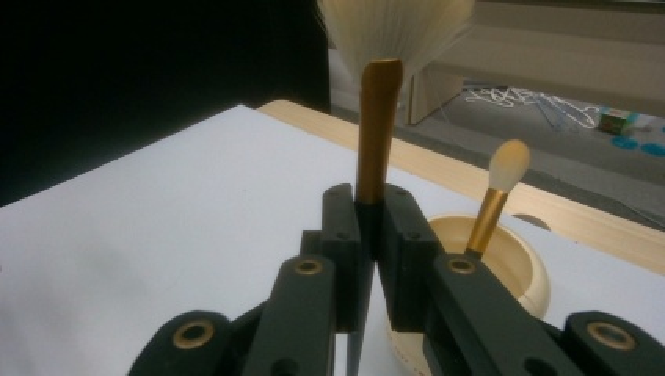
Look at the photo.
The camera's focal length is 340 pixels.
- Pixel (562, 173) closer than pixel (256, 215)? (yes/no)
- No.
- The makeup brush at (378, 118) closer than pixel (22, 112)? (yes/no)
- Yes.
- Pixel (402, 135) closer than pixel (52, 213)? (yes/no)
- No.
